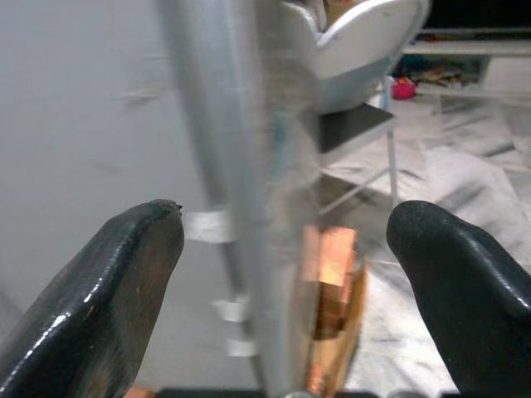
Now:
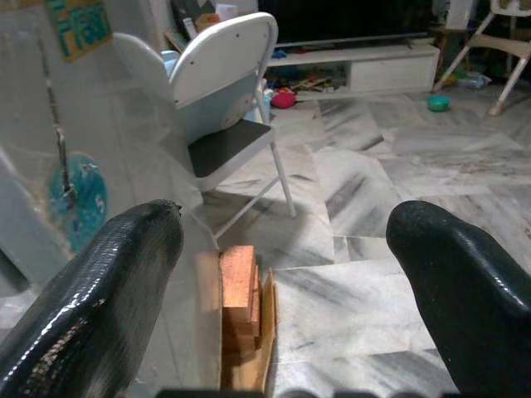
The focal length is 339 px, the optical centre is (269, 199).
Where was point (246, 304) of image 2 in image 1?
[339, 284]
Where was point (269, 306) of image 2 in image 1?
[358, 293]
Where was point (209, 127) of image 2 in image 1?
[333, 106]
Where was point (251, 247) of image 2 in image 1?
[352, 231]
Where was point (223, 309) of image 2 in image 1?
[319, 283]
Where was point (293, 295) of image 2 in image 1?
[383, 289]
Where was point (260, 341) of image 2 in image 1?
[344, 323]
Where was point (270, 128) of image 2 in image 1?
[392, 117]
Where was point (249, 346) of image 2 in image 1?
[331, 325]
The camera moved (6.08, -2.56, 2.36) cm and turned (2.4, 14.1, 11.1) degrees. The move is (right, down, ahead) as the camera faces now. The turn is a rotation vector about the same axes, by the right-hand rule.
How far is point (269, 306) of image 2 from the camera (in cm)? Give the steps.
In image 1: (358, 293)
Lens distortion: small
Corrected for the turn = (358, 293) rotated by (-2.4, -14.1, -11.1) degrees = (291, 294)
Shift in x = 291 − 269 = 22 px
Pixels from centre = 291 − 269 = 22 px
Depth = (focal length × move right − pixels from centre × move ahead) ÷ shift = (339 × 6.08 − 22 × 2.36) ÷ 22 = (2061.12 − 51.92) ÷ 22 = 2009.2 ÷ 22 = 91.3 cm
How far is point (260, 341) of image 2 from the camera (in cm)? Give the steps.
In image 1: (344, 323)
Lens distortion: small
Corrected for the turn = (344, 323) rotated by (-2.4, -14.1, -11.1) degrees = (284, 326)
Shift in x = 284 − 260 = 24 px
Pixels from centre = 284 − 269 = 15 px
Depth = (focal length × move right − pixels from centre × move ahead) ÷ shift = (339 × 6.08 − 15 × 2.36) ÷ 24 = (2061.12 − 35.4) ÷ 24 = 2025.72 ÷ 24 = 84.4 cm
